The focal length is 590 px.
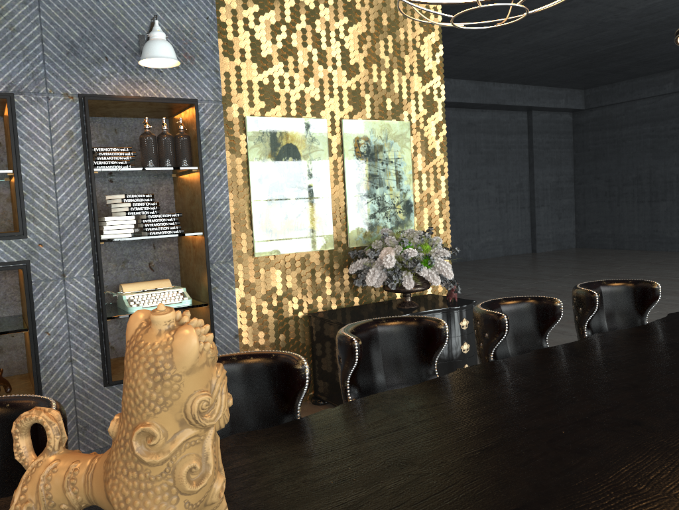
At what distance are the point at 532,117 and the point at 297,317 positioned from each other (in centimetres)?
1288

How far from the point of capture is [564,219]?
54.2 ft

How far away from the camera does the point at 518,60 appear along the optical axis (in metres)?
12.0

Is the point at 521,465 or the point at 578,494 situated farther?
the point at 521,465

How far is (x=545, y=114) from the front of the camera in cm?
1596

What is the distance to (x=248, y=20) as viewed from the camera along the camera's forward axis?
4.47 meters

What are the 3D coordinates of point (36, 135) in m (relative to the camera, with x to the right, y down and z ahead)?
(-1.81, -0.68, 3.52)

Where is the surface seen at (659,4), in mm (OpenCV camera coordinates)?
(4838, -3685, 8892)

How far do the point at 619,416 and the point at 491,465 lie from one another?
0.53 m

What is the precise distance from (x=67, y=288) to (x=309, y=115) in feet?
7.41

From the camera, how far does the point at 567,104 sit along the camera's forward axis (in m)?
15.6

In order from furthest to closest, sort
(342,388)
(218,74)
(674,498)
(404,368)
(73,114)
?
1. (218,74)
2. (73,114)
3. (404,368)
4. (342,388)
5. (674,498)

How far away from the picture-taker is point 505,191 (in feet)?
50.9

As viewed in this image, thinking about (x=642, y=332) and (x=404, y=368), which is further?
(x=642, y=332)

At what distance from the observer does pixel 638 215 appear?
15137 millimetres

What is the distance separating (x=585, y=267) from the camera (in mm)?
12307

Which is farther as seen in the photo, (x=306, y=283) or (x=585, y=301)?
(x=306, y=283)

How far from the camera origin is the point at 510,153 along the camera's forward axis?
15.6 meters

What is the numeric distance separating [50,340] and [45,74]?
1.62 m

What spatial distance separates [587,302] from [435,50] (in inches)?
128

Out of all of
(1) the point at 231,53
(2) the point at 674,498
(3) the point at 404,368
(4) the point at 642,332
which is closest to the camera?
(2) the point at 674,498

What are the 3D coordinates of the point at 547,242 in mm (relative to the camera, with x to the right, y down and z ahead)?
(5718, -174, 16174)

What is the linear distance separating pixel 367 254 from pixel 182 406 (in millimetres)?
3832
